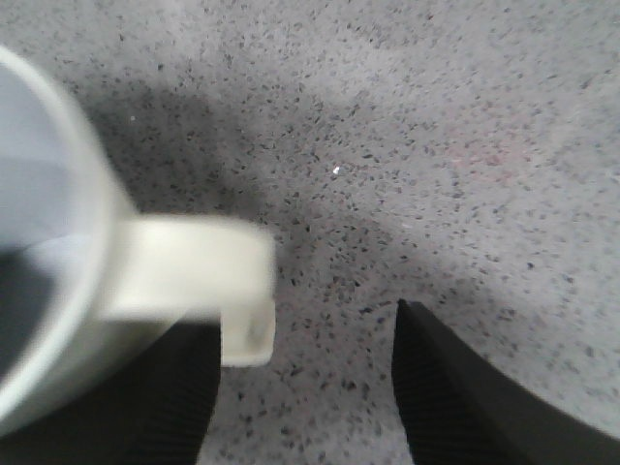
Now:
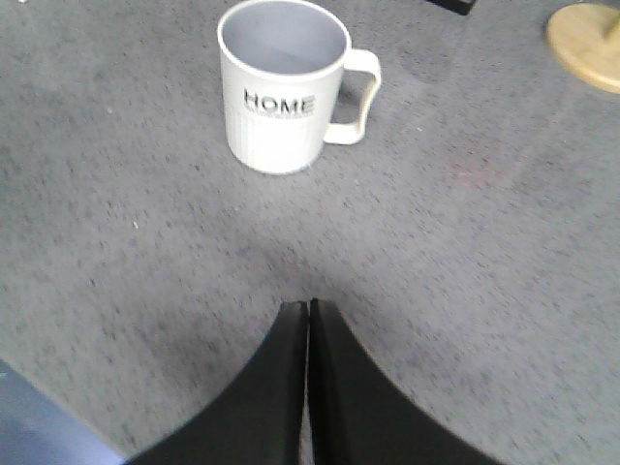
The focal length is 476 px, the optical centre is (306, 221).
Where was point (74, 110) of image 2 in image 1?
out of view
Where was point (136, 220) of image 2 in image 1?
out of view
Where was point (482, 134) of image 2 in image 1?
[544, 209]
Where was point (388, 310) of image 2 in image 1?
out of view
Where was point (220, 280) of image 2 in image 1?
out of view
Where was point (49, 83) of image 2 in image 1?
out of view
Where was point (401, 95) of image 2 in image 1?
[354, 150]
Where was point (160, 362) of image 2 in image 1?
out of view
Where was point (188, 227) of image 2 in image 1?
out of view
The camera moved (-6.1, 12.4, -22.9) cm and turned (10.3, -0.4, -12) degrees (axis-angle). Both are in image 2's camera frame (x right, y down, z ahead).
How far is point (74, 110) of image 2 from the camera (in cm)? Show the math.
Same point in image 1: out of view, so can't triangulate
Depth ≈ 37.1 cm
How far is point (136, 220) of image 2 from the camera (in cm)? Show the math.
Same point in image 1: out of view, so can't triangulate
Depth ≈ 32.5 cm
